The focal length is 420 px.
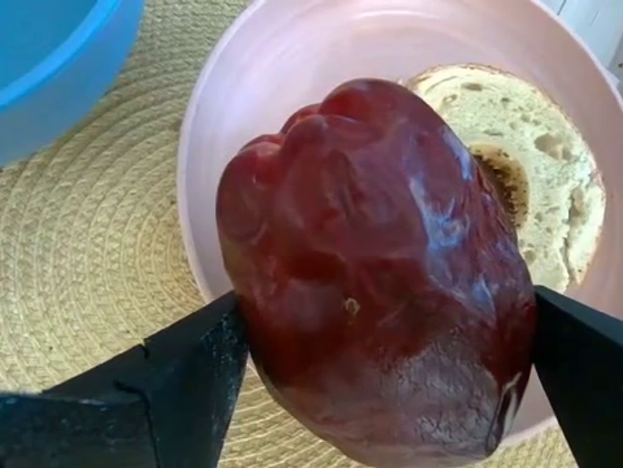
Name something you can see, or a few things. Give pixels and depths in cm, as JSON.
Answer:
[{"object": "red fruit", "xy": [378, 260], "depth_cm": 7.5}]

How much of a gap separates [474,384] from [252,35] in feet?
0.458

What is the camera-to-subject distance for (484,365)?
3.09 inches

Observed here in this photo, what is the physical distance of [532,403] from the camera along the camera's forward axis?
0.154m

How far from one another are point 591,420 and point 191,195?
0.390 ft

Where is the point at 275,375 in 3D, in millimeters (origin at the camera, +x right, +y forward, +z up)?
(-7, 87, -29)

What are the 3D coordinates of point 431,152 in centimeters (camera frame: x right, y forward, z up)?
(2.3, 8.0, 1.6)

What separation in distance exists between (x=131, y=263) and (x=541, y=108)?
0.582ft

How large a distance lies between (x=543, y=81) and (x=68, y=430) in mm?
211

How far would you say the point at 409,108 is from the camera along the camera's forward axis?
3.23 inches

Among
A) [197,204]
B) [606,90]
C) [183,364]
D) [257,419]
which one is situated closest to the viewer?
[183,364]

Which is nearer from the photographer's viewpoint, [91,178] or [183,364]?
[183,364]

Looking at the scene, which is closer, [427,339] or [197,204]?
[427,339]

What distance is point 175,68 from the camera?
0.574ft

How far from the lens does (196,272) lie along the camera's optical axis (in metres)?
0.130

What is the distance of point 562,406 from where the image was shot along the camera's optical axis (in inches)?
3.31

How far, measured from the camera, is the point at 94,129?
0.163 m

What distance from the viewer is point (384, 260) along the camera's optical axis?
0.245ft
